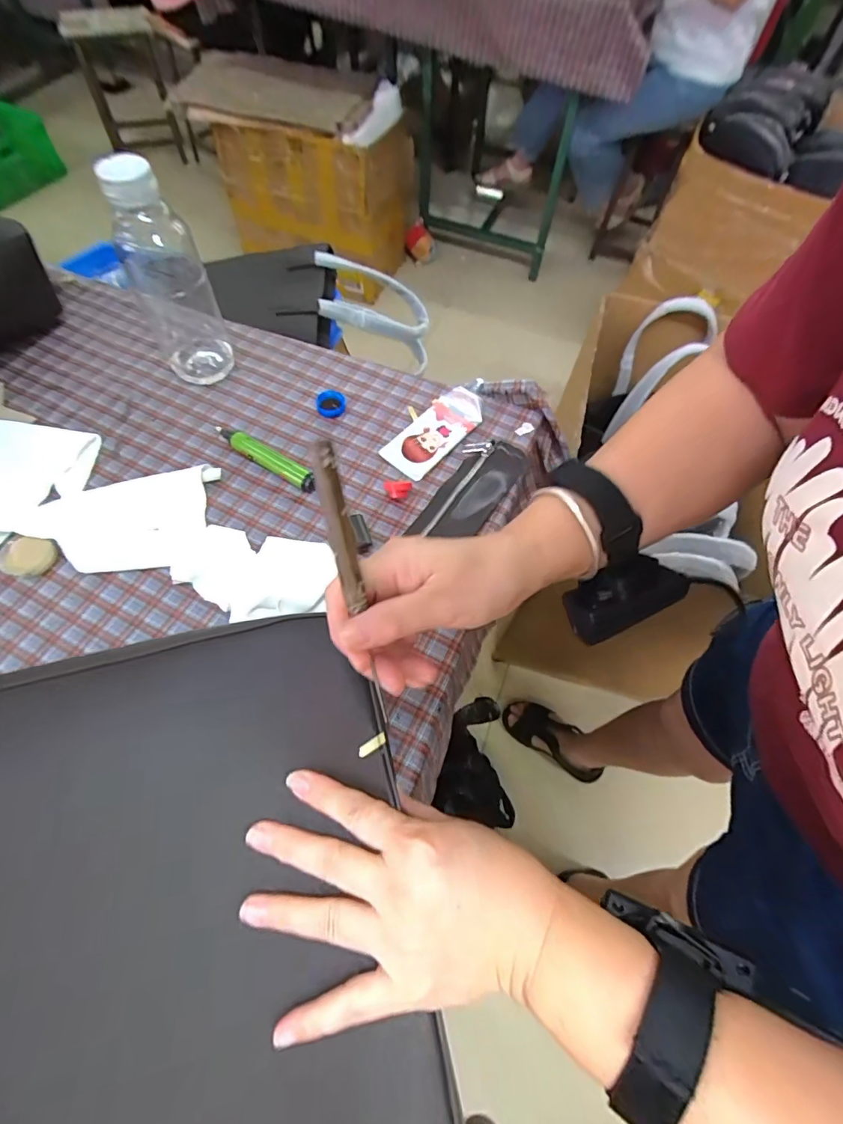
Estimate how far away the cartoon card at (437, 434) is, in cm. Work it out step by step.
Opposite edges: (396, 469), (476, 394)
Physical span parallel to the image plane ≈ 11.2 cm
Span in pixels = √((476 − 396)² + (469 − 394)²) = 110 px
Focal length ≈ 480 px
Distance from the camera = focal length × physical span ÷ span in pixels = 480 × 11.2 ÷ 110 = 48.9 cm
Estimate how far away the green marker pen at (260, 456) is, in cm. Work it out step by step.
Opposite edges: (218, 428), (314, 485)
Physical span parallel to the image plane ≈ 10.8 cm
Span in pixels = √((314 − 218)² + (485 − 428)²) = 112 px
Distance from the camera = focal length × physical span ÷ span in pixels = 480 × 10.8 ÷ 112 = 46.3 cm
